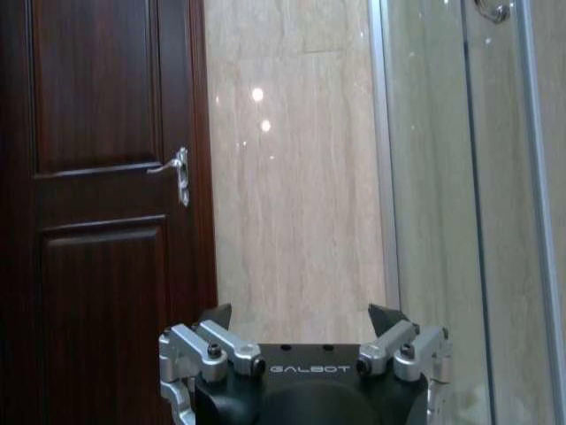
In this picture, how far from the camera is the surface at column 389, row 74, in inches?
32.9
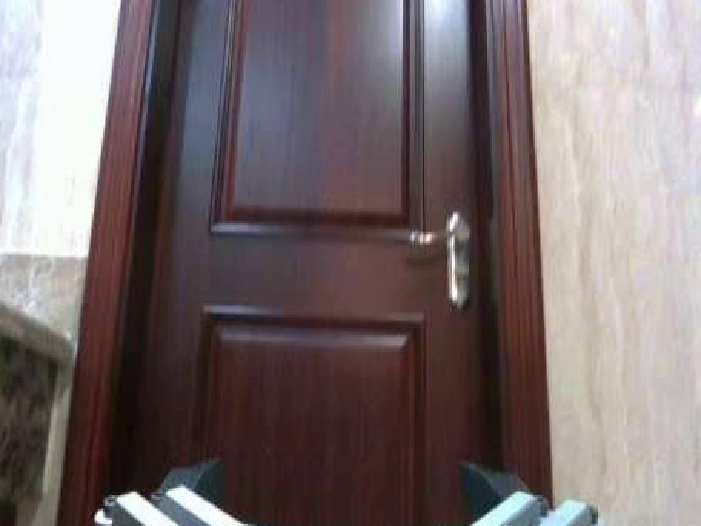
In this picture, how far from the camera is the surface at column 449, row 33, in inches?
45.9
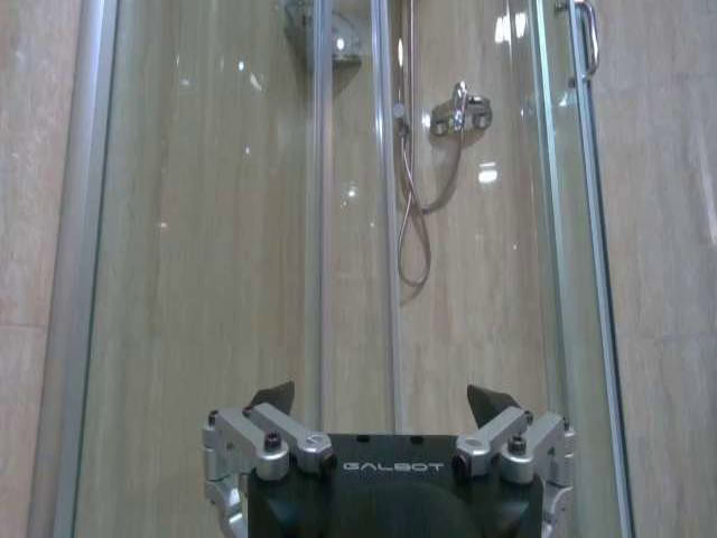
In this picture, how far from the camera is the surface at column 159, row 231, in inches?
20.9
